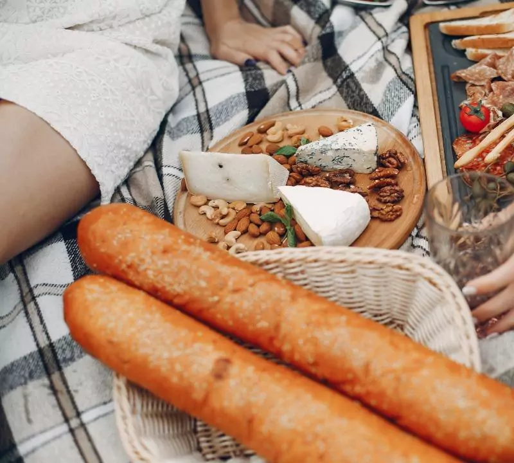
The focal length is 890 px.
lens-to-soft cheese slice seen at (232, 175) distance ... 1057 mm
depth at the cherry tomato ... 1032 mm
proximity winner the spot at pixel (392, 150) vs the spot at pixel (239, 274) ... the spot at pixel (239, 274)
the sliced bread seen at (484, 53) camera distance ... 1122 mm
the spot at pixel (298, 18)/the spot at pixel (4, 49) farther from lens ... the spot at pixel (298, 18)
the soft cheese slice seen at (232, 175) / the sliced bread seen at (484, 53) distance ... 358 mm
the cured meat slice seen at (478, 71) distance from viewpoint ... 1095 mm
